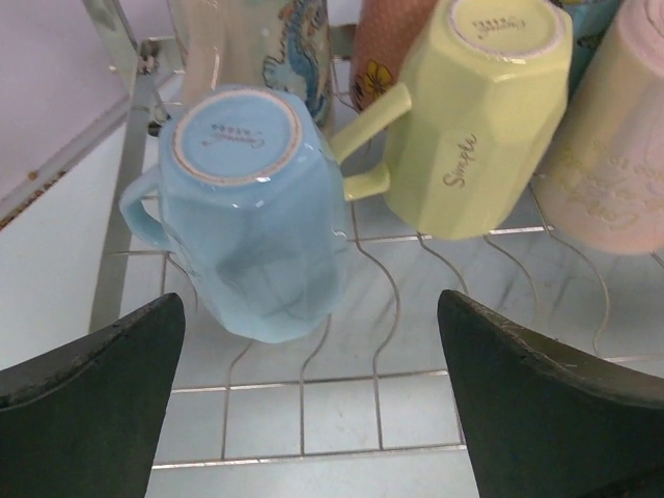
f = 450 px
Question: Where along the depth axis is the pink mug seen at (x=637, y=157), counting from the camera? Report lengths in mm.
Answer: 206

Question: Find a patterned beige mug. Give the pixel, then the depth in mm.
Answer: (x=253, y=46), 210 mm

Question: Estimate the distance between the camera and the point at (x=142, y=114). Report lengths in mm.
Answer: 307

